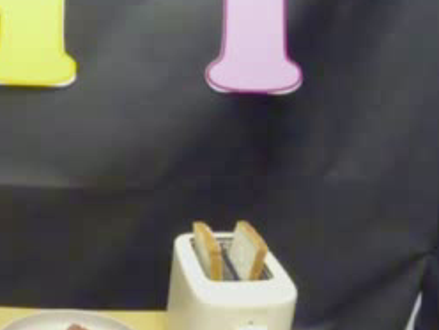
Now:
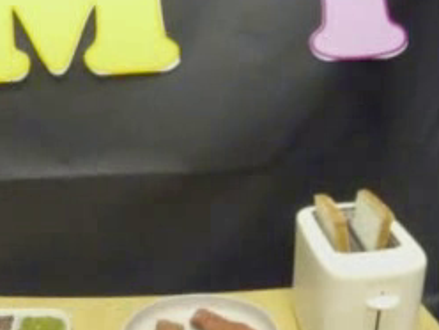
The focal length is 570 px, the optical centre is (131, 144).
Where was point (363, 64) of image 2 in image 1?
[257, 98]
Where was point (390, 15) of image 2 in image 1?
[288, 53]
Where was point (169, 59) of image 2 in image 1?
[65, 75]
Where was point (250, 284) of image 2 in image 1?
[123, 304]
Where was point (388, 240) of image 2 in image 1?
[262, 272]
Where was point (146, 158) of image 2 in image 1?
[29, 171]
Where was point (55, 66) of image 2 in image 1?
out of view
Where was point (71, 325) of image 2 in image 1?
out of view
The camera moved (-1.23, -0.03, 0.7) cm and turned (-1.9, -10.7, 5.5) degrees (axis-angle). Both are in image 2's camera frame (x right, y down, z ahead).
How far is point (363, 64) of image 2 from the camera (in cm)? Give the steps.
In image 1: (257, 98)
Lens distortion: too large to triangulate
Depth ~ 88.3 cm
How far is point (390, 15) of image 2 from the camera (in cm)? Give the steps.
In image 1: (288, 53)
Lens distortion: too large to triangulate
Depth ~ 87.1 cm
